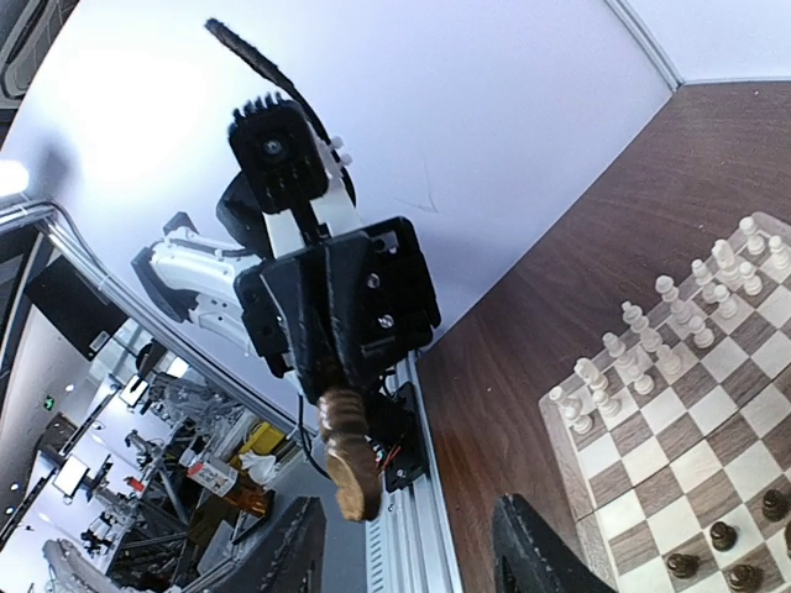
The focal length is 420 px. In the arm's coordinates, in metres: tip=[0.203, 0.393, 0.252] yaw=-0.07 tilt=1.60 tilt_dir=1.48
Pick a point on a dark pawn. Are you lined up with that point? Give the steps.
Dark pawn: at (723, 534)
Spot straight below the gripper: below the image
Error right in the image ≈ 0.048 m
Error up in the image ≈ 0.030 m
Image right, in the arm's axes = (cos(yaw), sin(yaw)) = (cos(-0.07), sin(-0.07)) = (0.998, -0.070)
Image up, in the arm's axes = (-sin(yaw), cos(yaw)) = (0.070, 0.998)
Move = error right * image right + error up * image up = 0.048 * (0.998, -0.070) + 0.030 * (0.070, 0.998) = (0.050, 0.027) m
Goal = tip + move = (0.203, 0.393) + (0.050, 0.027) = (0.253, 0.420) m
Distance to move = sqrt(0.050^2 + 0.027^2) = 0.057 m
Lined up (within 0.02 m)? 0.057 >= 0.02, so no
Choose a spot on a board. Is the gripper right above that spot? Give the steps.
Board: at (690, 454)
Spot straight below the gripper: below the image
Error right in the image ≈ 0.058 m
Error up in the image ≈ 0.102 m
Image right, in the arm's axes = (cos(yaw), sin(yaw)) = (cos(-0.07), sin(-0.07)) = (0.998, -0.070)
Image up, in the arm's axes = (-sin(yaw), cos(yaw)) = (0.070, 0.998)
Move = error right * image right + error up * image up = 0.058 * (0.998, -0.070) + 0.102 * (0.070, 0.998) = (0.065, 0.098) m
Goal = tip + move = (0.203, 0.393) + (0.065, 0.098) = (0.268, 0.491) m
Distance to move = sqrt(0.065^2 + 0.098^2) = 0.118 m
Lined up (within 0.02 m)? 0.118 >= 0.02, so no
